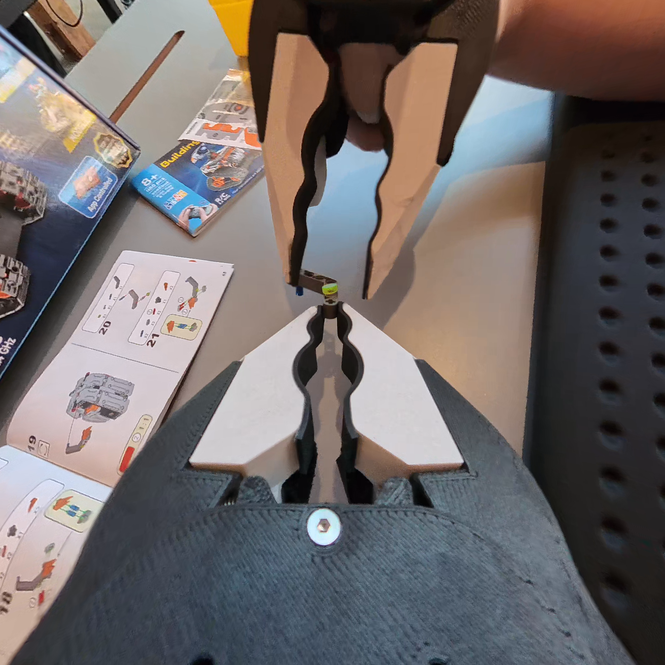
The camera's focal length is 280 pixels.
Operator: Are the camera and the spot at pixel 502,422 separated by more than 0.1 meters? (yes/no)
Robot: Yes.
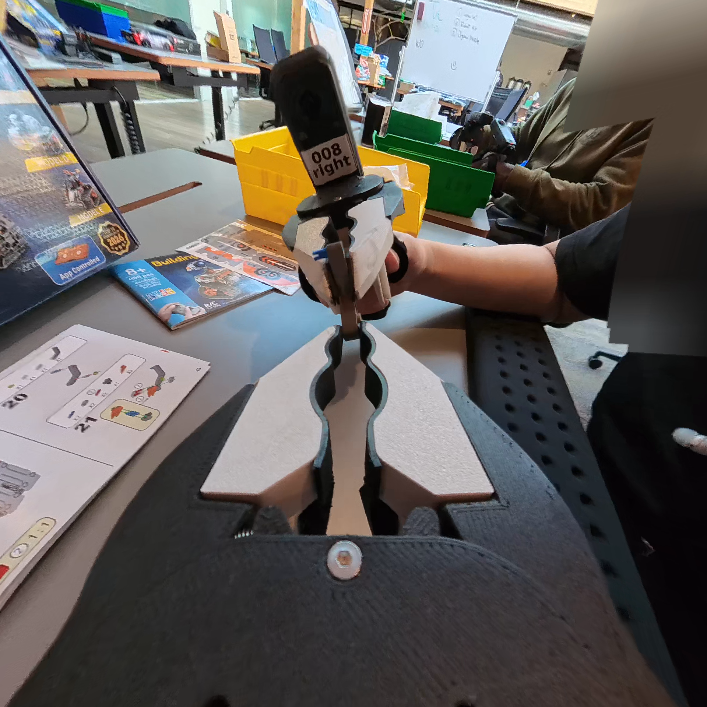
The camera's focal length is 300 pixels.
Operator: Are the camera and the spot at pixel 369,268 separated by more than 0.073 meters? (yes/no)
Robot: Yes.
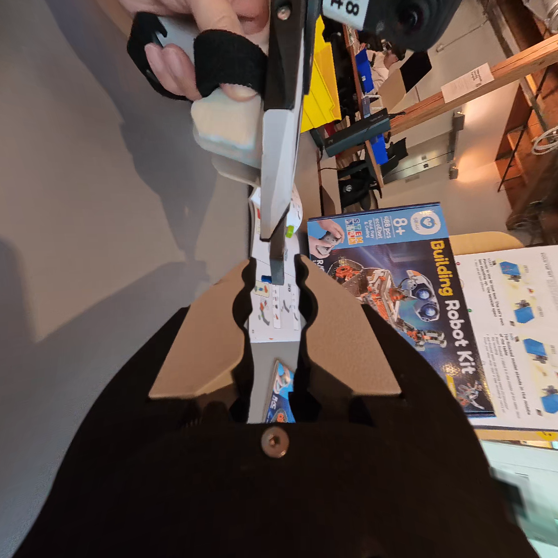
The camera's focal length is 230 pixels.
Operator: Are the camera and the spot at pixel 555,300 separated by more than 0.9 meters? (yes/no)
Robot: No.
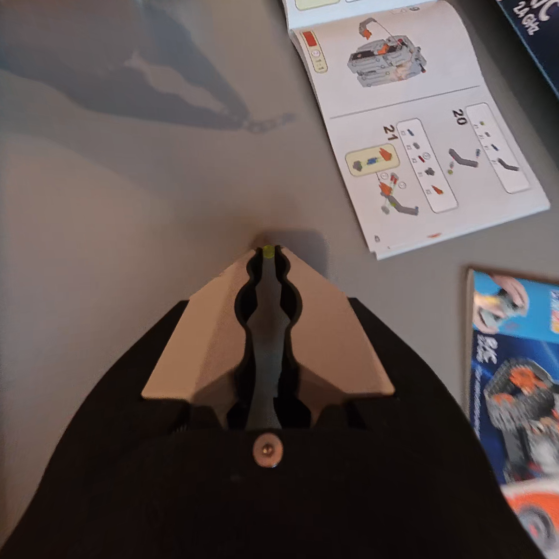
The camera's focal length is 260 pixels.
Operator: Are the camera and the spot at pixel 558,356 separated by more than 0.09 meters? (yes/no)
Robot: Yes.
